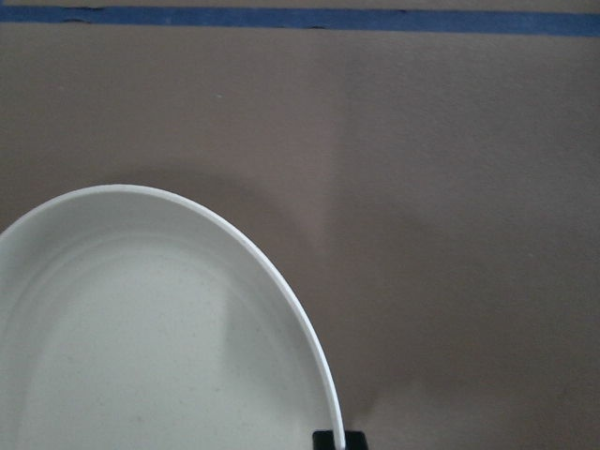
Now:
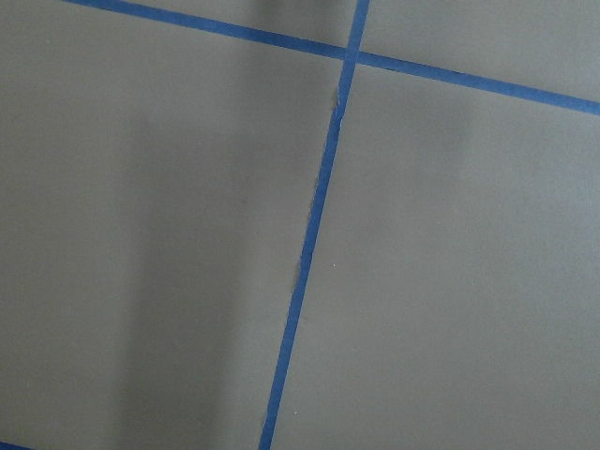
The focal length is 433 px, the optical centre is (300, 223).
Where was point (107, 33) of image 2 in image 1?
[276, 59]
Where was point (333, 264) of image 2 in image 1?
out of view
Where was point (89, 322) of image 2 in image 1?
out of view
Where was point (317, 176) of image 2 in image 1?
out of view
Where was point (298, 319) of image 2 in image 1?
out of view
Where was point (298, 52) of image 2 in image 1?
out of view
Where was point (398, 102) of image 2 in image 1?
out of view
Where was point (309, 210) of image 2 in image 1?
out of view
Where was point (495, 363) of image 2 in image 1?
out of view
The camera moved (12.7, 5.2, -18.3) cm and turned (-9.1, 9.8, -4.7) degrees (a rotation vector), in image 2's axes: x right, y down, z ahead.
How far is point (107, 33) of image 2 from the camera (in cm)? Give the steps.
Same point in image 1: (276, 59)
Lens distortion: small
Corrected for the turn = (276, 59) rotated by (9.1, -9.8, 4.7) degrees = (213, -35)
Parallax in x = 213 − 107 = 106 px
Pixels from centre = 213 − 300 = -87 px
Depth = (focal length × move right − pixels from centre × move ahead) / parallax = (433 × 12.7 − (-87) × (-18.3)) / 106 = (5499.1 − 1592.1) / 106 = 3907 / 106 = 36.9 cm
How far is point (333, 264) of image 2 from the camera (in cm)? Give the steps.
Same point in image 1: out of view, so can't triangulate
Depth by eye ≈ 37.8 cm
